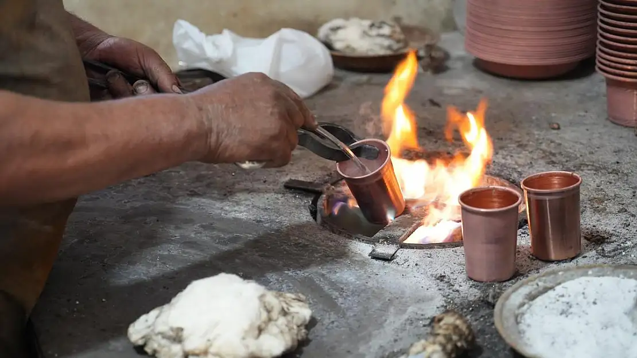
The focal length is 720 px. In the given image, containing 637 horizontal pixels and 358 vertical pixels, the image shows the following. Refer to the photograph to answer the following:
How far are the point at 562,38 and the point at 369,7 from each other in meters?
1.41

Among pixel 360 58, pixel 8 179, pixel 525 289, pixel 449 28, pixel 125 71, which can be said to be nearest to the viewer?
pixel 8 179

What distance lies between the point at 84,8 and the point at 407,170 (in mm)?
2316

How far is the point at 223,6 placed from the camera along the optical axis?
427cm

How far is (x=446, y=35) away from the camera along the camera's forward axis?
454cm

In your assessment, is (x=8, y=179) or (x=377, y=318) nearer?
(x=8, y=179)

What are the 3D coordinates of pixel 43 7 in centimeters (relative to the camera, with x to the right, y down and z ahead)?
(-74, -47, 195)

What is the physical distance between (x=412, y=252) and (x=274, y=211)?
1.75 feet

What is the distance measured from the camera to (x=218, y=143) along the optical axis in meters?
1.68

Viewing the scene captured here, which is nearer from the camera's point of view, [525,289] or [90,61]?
[525,289]

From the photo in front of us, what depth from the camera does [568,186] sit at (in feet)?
6.37

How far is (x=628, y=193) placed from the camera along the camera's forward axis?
236 cm

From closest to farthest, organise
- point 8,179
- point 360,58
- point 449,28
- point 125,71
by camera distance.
point 8,179, point 125,71, point 360,58, point 449,28

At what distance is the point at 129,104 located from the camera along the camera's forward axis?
1591 millimetres

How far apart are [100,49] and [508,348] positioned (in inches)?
66.6

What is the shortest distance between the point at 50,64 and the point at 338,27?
2337mm

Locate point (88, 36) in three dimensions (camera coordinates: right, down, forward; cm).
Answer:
(-81, -50, 253)

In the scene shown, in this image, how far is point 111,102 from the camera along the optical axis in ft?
5.23

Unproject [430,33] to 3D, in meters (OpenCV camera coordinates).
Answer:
(0.65, -0.85, 4.18)

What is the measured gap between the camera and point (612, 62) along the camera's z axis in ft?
9.54

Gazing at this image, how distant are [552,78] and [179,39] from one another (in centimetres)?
192

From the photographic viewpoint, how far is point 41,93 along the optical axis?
6.33 feet

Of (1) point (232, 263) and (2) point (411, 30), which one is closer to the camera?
(1) point (232, 263)
